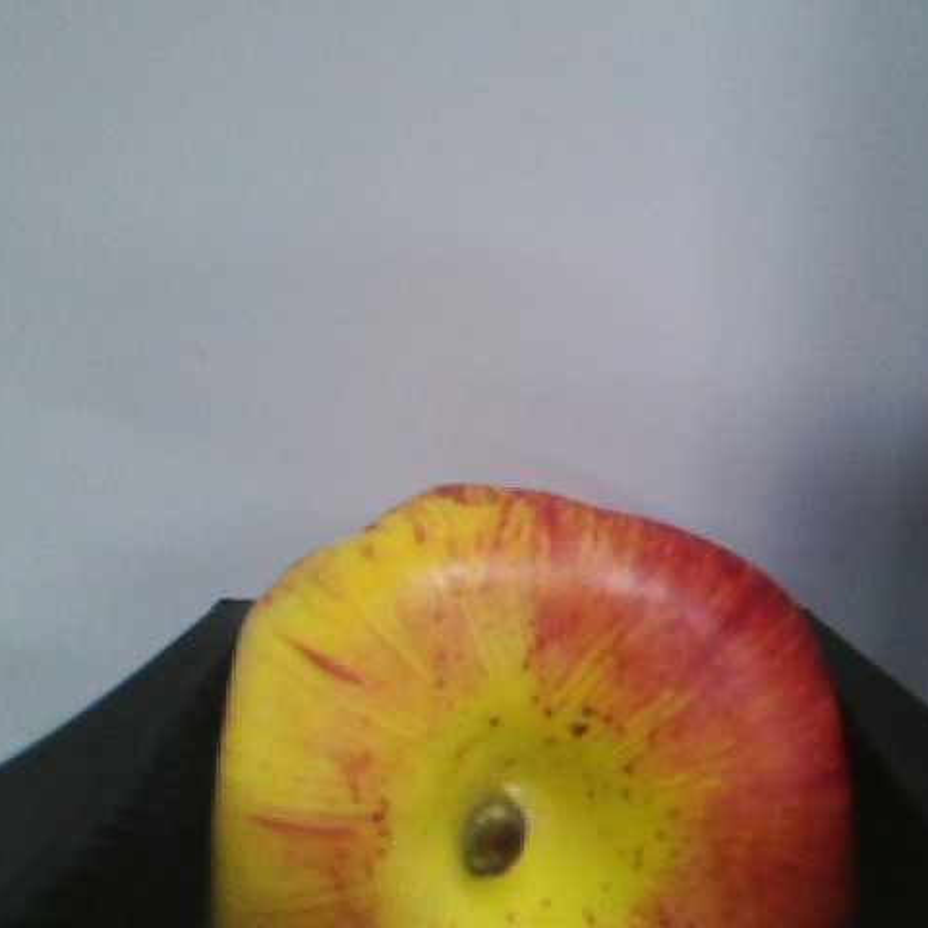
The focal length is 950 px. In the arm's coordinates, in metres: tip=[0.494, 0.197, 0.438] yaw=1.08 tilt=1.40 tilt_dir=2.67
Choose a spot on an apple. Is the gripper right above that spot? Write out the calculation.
Apple: at (540, 724)
Spot straight below the gripper: (517, 666)
Error right in the image ≈ 0.004 m
Error up in the image ≈ -0.024 m
Image right, in the arm's axes = (cos(yaw), sin(yaw)) = (cos(1.08), sin(1.08)) = (0.471, 0.882)
Image up, in the arm's axes = (-sin(yaw), cos(yaw)) = (-0.882, 0.471)
Move = error right * image right + error up * image up = 0.004 * (0.471, 0.882) + (-0.024) * (-0.882, 0.471) = (0.023, -0.008) m
Target = tip + move = (0.494, 0.197) + (0.023, -0.008) = (0.517, 0.189) m
Length of the move = sqrt(0.023^2 + (-0.008)^2) = 0.024 m
Lined up (within 0.02 m)? 0.024 >= 0.02, so no
